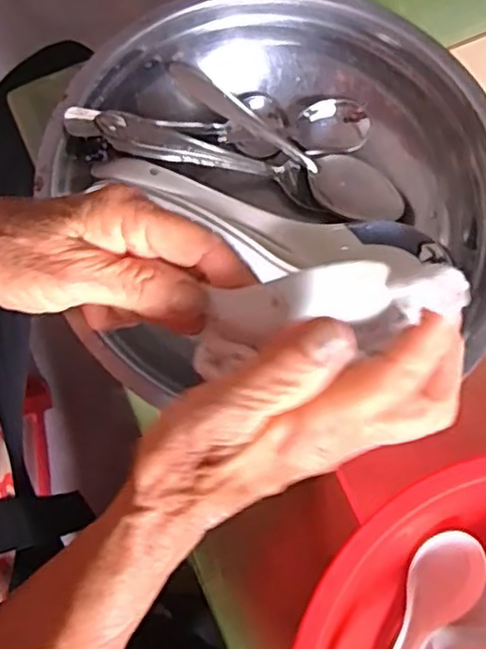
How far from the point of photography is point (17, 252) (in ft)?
0.813

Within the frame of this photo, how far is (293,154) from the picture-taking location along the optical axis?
423 mm

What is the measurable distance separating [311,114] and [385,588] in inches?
10.85

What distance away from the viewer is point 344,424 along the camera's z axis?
0.241m

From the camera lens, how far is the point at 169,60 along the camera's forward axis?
0.403 m

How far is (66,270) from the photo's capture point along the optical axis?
0.248 meters

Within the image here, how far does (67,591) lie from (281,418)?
0.128 metres

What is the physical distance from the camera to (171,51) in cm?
39.9

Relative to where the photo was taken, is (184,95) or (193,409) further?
(184,95)

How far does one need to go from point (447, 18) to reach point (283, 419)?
366 mm

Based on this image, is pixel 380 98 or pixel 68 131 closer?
pixel 68 131

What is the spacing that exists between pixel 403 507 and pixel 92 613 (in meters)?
0.149

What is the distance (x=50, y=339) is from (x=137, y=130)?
559mm

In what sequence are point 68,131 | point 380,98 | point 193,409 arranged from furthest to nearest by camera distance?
1. point 380,98
2. point 68,131
3. point 193,409

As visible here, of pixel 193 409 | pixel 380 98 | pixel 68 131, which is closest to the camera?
pixel 193 409

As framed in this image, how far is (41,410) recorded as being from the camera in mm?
808

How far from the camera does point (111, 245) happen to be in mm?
257

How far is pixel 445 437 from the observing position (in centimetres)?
40.9

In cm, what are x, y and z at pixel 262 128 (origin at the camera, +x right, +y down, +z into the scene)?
(1.2, -12.7, 41.5)

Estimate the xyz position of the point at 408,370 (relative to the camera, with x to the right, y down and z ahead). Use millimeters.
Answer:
(55, 14, 242)

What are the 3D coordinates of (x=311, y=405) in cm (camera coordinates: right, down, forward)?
(2.2, 2.6, 23.9)

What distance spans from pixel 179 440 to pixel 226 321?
51 millimetres
